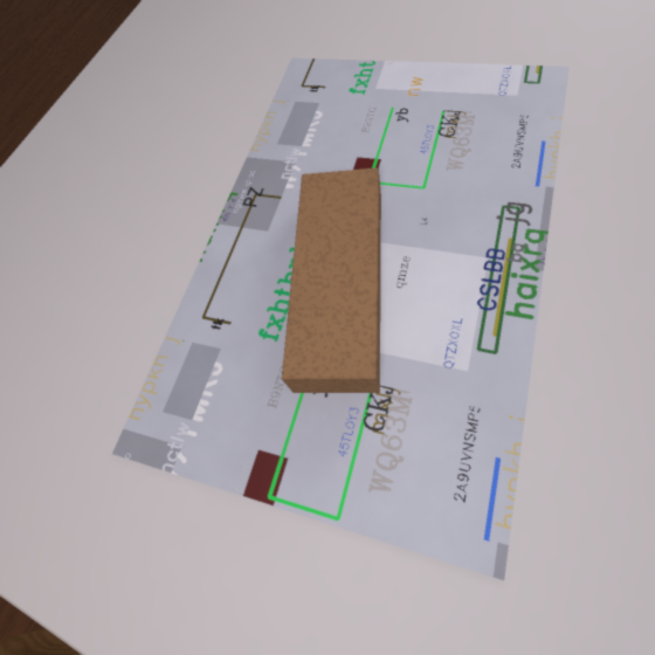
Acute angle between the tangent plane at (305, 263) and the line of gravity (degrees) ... 90
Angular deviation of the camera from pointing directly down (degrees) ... 26
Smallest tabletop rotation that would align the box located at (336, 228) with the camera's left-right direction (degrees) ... 87
